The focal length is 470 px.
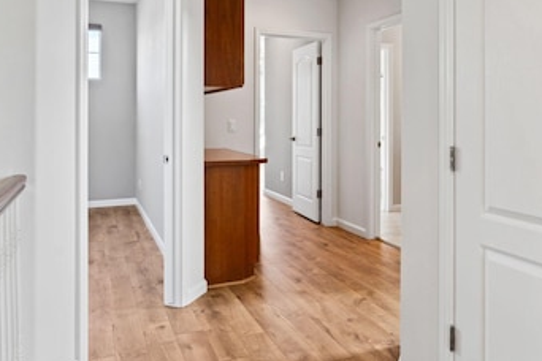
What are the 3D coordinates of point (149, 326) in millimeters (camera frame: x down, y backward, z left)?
(821, -2826, 689)

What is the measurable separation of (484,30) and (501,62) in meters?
0.14

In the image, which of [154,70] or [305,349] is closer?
[305,349]

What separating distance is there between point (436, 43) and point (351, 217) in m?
3.26

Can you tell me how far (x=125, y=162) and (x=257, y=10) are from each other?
284 cm

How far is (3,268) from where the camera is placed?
4.92ft

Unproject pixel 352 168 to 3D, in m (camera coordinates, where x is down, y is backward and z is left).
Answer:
(-0.14, -4.86, -0.85)

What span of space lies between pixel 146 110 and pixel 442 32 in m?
3.88

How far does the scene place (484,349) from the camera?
5.75 feet

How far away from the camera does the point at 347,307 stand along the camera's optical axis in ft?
10.0

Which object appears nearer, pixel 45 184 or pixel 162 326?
pixel 45 184

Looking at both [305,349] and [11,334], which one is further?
[305,349]

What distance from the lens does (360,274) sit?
144 inches

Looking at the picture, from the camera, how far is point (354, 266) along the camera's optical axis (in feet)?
12.6

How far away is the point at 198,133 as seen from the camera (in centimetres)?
312

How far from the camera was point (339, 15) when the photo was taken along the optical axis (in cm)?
493

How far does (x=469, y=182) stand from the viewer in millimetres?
1739

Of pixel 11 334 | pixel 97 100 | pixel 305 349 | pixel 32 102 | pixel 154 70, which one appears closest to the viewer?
pixel 11 334

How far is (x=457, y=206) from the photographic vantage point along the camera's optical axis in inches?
71.3

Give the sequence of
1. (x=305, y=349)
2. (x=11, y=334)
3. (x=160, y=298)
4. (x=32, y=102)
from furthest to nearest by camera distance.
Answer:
(x=160, y=298) → (x=305, y=349) → (x=32, y=102) → (x=11, y=334)

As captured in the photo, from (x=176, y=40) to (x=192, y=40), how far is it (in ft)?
0.36

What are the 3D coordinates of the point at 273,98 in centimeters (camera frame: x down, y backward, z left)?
(-120, -671, -4)

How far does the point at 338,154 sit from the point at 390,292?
6.73ft
